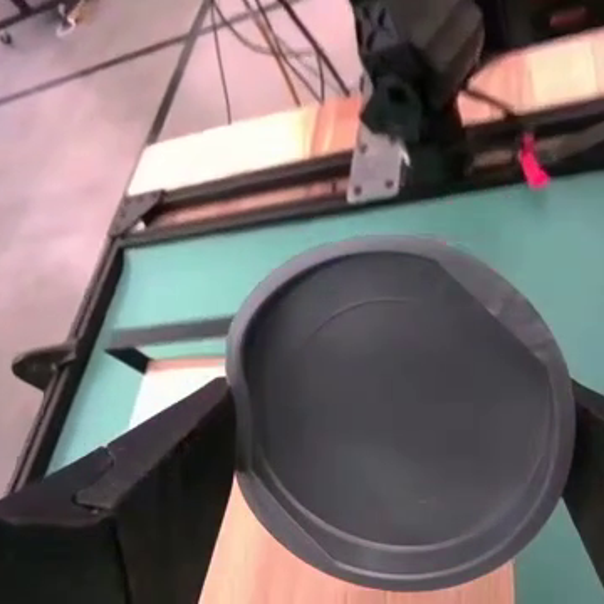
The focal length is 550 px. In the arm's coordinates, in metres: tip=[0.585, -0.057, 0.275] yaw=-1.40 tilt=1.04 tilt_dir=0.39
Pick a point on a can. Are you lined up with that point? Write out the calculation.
Can: pixel (398, 411)
Going straight down, the gripper lands at: (394, 401)
Gap right in the picture ≈ 0.001 m
Gap up in the picture ≈ -0.005 m
Picture right, in the arm's axes = (cos(yaw), sin(yaw)) = (cos(-1.40), sin(-1.40)) = (0.170, -0.985)
Picture up, in the arm's axes = (-sin(yaw), cos(yaw)) = (0.985, 0.170)
Move = gap right * picture right + gap up * picture up = 0.001 * (0.170, -0.985) + (-0.005) * (0.985, 0.170) = (-0.005, -0.002) m
New position = tip + move = (0.585, -0.057) + (-0.005, -0.002) = (0.580, -0.059) m
Distance to move = sqrt((-0.005)^2 + (-0.002)^2) = 0.005 m
Lined up (within 0.02 m)? 0.005 < 0.02, so yes
